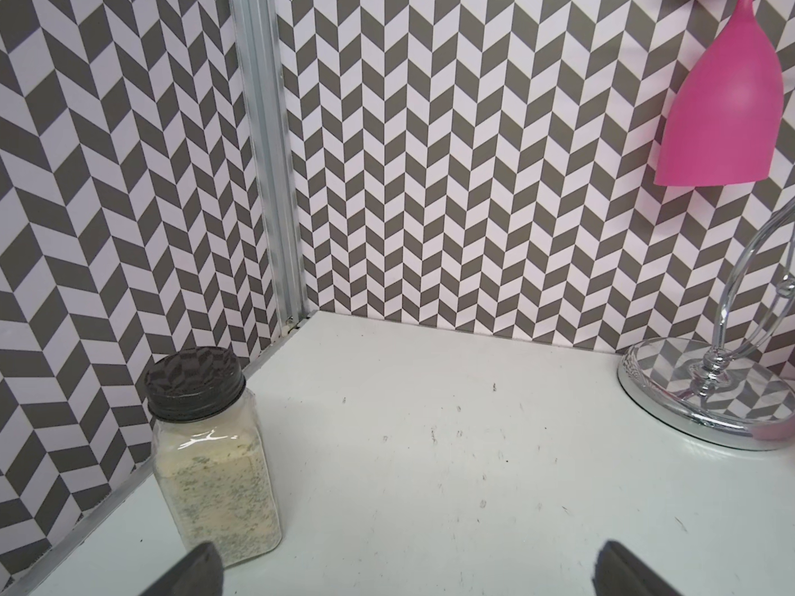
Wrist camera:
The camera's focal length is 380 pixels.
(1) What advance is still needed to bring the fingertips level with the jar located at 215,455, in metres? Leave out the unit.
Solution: 0.078
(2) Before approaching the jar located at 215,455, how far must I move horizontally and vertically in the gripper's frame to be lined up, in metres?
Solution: left: 0.083 / down: 0.048
